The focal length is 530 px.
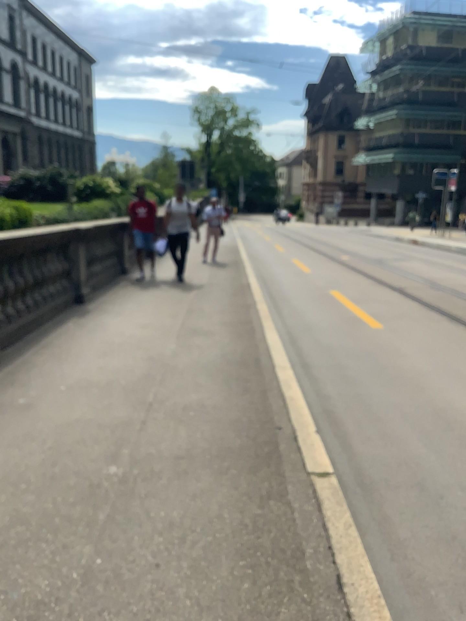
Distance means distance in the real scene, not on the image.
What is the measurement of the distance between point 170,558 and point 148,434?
1098mm

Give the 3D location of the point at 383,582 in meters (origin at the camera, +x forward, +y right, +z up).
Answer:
(2.11, 0.61, -1.12)

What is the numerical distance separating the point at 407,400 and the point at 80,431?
2451 millimetres

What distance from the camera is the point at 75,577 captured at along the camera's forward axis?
1974 millimetres

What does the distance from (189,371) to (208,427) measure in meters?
1.02

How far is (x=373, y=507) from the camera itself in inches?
103

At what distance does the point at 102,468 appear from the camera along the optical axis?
2730 millimetres

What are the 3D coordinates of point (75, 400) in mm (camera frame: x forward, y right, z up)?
(3561, -1062, -655)

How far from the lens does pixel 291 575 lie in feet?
6.63

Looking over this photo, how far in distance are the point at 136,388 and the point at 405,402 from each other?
2035mm

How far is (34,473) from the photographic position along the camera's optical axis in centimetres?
267

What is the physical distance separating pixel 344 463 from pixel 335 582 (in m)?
1.10

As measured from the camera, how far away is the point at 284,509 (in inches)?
95.5

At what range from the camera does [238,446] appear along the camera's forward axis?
9.88ft

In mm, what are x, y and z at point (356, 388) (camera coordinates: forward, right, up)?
(4246, 1007, -683)

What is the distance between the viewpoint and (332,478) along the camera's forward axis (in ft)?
9.02

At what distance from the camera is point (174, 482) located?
8.57ft

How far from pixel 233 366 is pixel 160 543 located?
2.30 meters
